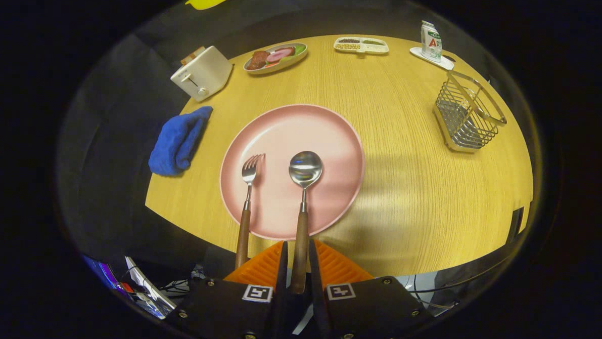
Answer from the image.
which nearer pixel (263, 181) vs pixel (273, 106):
pixel (263, 181)
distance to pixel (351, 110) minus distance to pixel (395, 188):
3 inches
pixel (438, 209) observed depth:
6 inches
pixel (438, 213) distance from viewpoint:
6 inches
